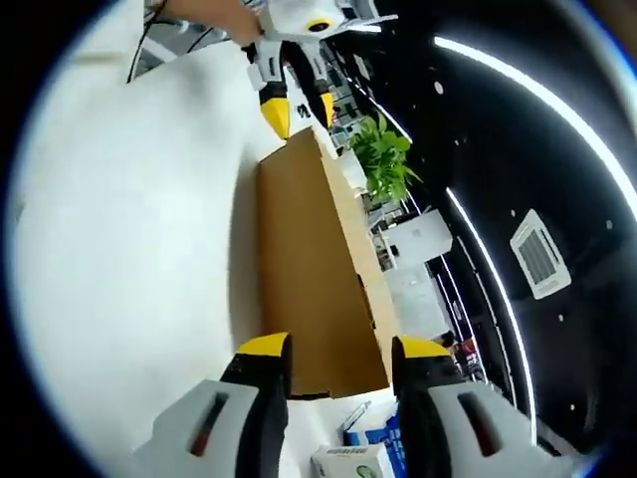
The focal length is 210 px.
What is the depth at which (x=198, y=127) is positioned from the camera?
0.538ft

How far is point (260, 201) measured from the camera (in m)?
0.235

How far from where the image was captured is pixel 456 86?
193.3 cm

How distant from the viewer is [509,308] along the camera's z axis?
273.0cm

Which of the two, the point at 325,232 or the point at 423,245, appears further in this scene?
the point at 423,245

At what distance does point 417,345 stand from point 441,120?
3931mm

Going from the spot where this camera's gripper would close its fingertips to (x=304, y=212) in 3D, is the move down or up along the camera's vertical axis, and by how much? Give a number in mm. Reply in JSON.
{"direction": "up", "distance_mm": 84}

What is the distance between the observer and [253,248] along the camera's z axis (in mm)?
201

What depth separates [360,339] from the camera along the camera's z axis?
0.126 m

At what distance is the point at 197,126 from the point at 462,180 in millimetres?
4001

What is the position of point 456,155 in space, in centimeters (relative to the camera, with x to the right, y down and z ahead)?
(209.5, -151.5, 299.0)

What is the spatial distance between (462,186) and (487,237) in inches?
40.71

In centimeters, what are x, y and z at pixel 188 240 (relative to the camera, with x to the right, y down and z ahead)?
(-10.8, -0.2, 12.6)

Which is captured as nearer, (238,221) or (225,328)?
(225,328)

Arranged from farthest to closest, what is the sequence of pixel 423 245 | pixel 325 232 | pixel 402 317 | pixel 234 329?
pixel 423 245 > pixel 402 317 > pixel 325 232 > pixel 234 329

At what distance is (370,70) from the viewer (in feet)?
12.729

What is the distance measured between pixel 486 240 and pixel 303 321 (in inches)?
158.24

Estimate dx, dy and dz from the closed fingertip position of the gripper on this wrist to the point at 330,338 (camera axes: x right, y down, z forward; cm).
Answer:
(-1.5, 1.0, 0.7)

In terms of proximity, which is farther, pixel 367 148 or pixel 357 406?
pixel 367 148

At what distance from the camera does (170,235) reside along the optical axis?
11.1 centimetres

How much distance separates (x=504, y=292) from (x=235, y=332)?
421.4 cm

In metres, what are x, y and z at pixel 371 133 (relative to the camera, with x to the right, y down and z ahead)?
(0.136, -0.412, 0.710)

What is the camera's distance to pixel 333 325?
137 mm

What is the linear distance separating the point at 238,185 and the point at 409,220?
5.644 metres

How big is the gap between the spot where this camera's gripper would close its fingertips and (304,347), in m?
0.043

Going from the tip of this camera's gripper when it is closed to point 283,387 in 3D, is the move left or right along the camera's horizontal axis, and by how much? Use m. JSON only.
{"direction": "left", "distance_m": 0.033}

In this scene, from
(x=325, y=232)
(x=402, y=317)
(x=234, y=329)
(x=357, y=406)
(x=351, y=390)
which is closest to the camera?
(x=351, y=390)
